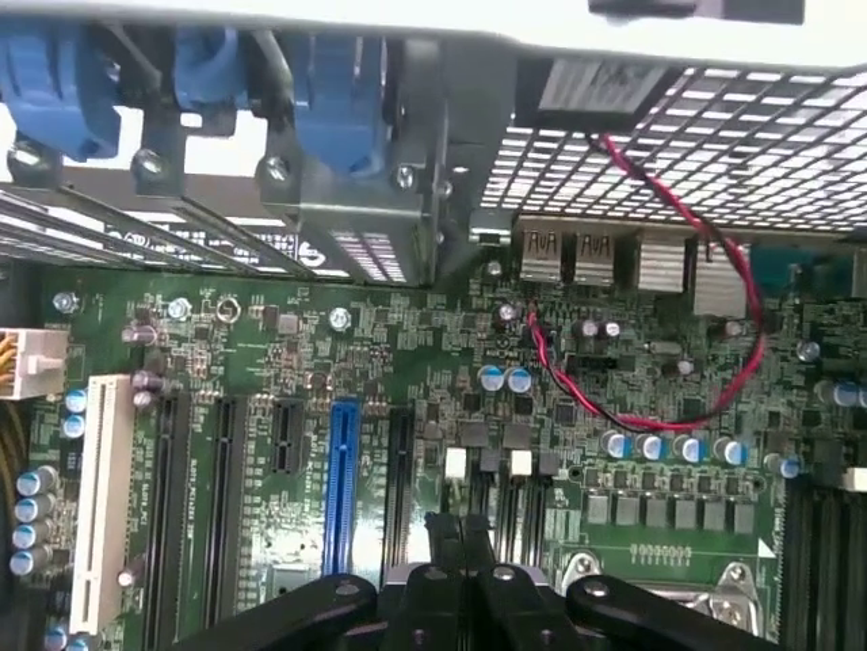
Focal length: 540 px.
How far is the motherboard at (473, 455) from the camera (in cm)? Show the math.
Physical span ~ 27.7 cm
Opposite edges: (30, 460), (797, 453)
Span in the image = sqrt((797 - 30)**2 + (460 - 453)**2) = 767 px
Distance from the camera = focal length * physical span / span in the image = 540 * 27.7 / 767 = 19.5 cm
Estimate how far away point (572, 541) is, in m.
0.190
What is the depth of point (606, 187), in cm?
12.9
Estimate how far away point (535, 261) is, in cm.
17.6
